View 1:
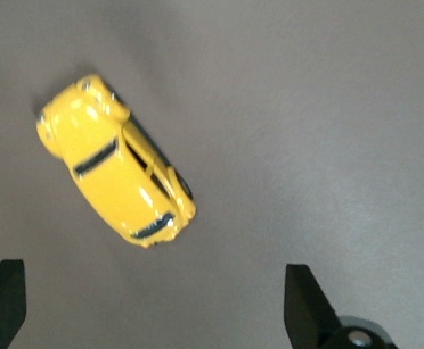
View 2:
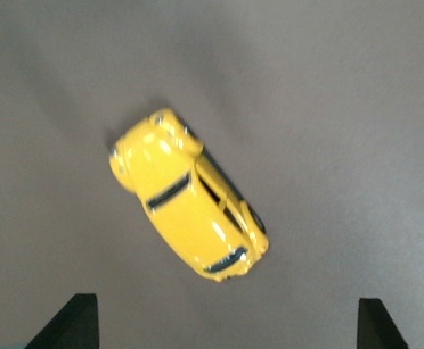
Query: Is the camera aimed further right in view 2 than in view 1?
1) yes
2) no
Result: 2
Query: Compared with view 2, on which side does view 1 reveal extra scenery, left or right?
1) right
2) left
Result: 1
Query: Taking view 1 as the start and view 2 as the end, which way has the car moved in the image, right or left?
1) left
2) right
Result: 2
